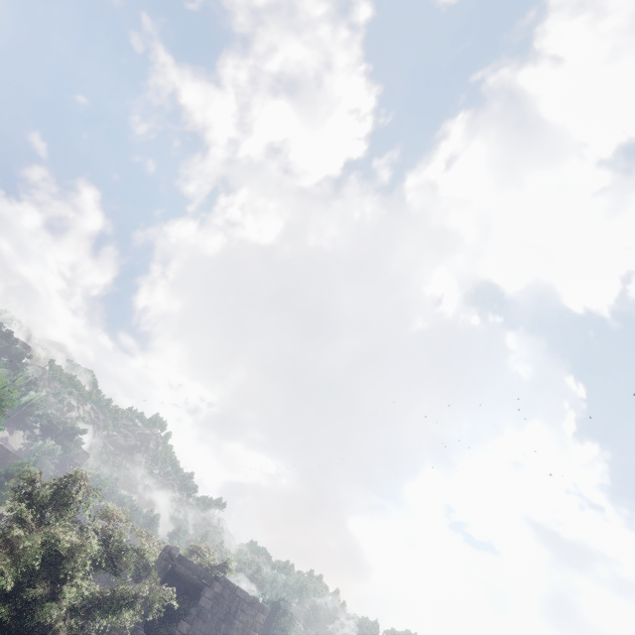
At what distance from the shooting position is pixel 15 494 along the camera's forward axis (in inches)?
474

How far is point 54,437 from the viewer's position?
73375 mm

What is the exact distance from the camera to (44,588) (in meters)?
8.91

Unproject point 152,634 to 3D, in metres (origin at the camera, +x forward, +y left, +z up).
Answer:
(20.50, 10.67, -20.47)

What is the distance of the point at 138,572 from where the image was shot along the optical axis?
75.1 ft

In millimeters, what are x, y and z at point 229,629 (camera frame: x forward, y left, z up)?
(18000, 4978, -17691)

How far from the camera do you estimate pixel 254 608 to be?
19.1 m

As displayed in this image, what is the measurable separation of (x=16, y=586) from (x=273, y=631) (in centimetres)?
4173

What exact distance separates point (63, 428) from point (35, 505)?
8466 centimetres

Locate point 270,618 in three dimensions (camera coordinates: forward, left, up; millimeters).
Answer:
(37688, 5594, -35744)

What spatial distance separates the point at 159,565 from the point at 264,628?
2555cm

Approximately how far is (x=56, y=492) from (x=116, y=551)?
3.24m

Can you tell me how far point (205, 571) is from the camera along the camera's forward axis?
2375 cm

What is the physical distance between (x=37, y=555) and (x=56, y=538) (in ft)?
8.63

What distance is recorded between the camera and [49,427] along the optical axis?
229 ft

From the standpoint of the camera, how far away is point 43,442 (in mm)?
61156

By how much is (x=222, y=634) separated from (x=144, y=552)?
9.87m

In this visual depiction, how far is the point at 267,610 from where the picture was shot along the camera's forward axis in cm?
1950
